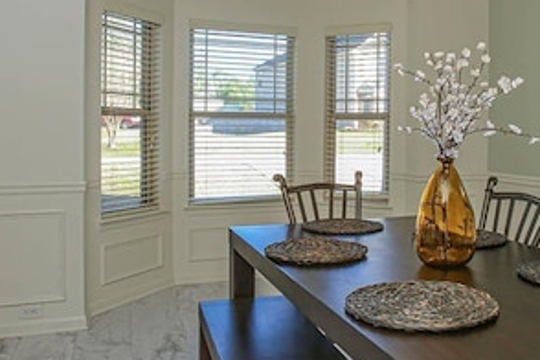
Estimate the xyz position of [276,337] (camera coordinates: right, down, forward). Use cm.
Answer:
(4, 63, 230)

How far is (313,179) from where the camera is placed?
4909mm

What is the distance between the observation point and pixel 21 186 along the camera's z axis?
353 cm

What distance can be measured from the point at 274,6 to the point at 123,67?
4.53 feet

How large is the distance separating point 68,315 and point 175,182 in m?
1.35

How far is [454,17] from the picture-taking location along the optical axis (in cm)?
413

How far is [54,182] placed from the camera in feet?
11.8

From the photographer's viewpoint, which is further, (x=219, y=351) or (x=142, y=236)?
(x=142, y=236)

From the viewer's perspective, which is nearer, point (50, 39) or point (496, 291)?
point (496, 291)

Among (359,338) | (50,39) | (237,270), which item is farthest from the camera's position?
(50,39)

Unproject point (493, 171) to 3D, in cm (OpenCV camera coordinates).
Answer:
(179, -6, 416)

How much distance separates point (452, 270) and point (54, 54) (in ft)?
9.09

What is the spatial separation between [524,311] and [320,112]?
3.56m

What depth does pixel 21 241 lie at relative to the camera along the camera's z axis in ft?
11.7

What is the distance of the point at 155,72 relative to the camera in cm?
445

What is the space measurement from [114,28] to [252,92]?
122 cm

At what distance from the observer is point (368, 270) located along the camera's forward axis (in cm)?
184

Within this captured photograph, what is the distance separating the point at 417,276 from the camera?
69.0 inches

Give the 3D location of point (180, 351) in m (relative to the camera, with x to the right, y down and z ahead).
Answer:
(-0.47, 0.96, 3.27)

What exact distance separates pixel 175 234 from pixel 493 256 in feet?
10.2

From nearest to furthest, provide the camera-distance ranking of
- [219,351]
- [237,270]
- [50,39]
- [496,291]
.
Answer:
[496,291]
[219,351]
[237,270]
[50,39]

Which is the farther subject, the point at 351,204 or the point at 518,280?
the point at 351,204

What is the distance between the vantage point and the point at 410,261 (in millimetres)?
1958
